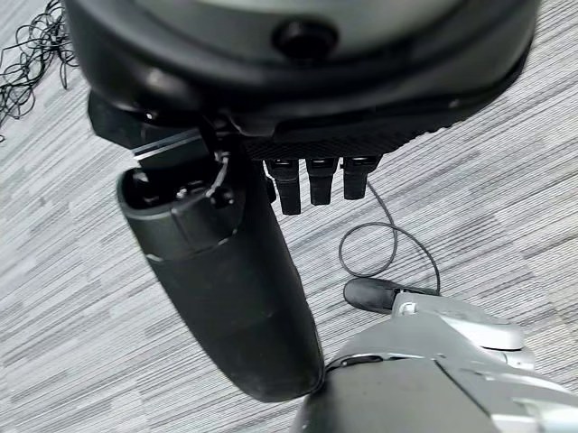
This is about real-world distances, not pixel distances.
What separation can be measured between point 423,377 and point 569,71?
75.0 centimetres

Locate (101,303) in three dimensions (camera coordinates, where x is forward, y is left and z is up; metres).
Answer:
(0.788, 0.539, -0.226)

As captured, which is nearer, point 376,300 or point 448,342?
point 448,342

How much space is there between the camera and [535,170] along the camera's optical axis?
528 mm

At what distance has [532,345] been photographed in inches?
19.81

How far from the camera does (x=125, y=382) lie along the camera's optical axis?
2.456 feet

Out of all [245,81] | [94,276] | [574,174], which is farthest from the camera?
[94,276]

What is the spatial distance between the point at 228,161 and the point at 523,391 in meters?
0.105

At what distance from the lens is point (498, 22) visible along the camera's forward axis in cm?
4.1

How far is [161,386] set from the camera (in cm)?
71.8

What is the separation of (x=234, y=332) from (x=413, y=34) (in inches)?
2.60

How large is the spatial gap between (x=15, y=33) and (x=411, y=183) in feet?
5.434

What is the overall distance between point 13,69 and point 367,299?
5.113ft

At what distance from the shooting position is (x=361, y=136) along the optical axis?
0.066m

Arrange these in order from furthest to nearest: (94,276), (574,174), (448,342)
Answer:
(94,276)
(574,174)
(448,342)

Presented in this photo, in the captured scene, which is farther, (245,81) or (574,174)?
(574,174)

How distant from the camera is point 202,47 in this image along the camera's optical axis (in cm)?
4.1

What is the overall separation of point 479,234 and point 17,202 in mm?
1377

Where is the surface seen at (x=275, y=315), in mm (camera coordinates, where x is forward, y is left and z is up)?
(65, 3, -21)

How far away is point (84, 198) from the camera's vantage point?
2.741ft

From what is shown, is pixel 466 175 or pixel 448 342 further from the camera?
pixel 466 175

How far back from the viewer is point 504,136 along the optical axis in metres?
0.548

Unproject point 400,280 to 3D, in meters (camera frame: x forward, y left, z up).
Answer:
(0.581, -0.239, -0.118)
